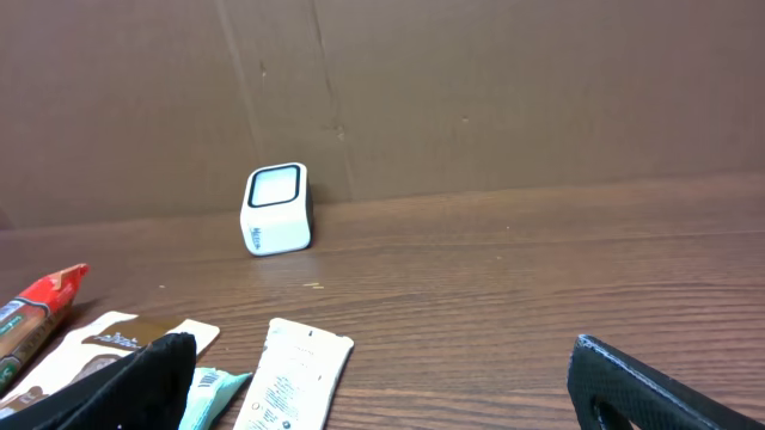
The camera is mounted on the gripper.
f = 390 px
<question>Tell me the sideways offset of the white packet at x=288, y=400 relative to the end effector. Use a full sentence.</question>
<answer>In the left-right direction, the white packet at x=288, y=400 is displaced from the claw by 6.5 cm to the left.</answer>
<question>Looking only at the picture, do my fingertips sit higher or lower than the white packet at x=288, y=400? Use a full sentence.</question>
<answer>In the picture, the fingertips appear higher than the white packet at x=288, y=400.</answer>
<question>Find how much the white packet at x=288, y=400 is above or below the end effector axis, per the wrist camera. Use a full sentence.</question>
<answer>In the end effector frame, the vertical misalignment between the approach axis and the white packet at x=288, y=400 is 16.4 cm down.</answer>
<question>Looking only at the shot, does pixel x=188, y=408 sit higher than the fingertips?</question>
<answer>No.</answer>
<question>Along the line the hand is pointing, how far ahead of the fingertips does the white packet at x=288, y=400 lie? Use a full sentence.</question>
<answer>Counting only the direction the gripper points, the white packet at x=288, y=400 is ahead of the jaw tips by 12.2 cm.</answer>
